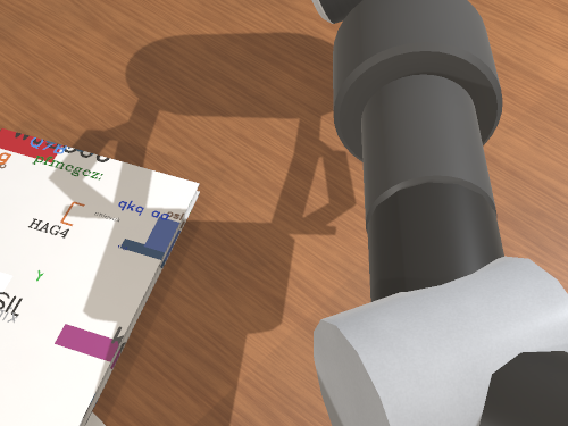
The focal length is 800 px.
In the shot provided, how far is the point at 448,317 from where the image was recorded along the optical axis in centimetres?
24.5

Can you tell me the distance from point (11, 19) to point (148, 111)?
14.6 centimetres

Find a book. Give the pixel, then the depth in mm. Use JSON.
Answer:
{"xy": [10, 311], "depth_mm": 442}

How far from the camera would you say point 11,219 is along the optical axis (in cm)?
48.0

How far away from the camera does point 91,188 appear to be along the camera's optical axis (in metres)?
0.497

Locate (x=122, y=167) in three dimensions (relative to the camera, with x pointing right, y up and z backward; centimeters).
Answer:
(-10.4, 2.9, -50.9)

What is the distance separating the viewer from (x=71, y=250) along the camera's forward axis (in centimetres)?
46.8

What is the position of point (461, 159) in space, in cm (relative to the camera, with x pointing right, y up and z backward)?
(6.9, 2.1, -31.0)

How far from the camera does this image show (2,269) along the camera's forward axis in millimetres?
458

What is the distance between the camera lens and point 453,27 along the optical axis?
352 millimetres

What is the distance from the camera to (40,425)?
403mm

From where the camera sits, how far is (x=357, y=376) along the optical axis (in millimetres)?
243
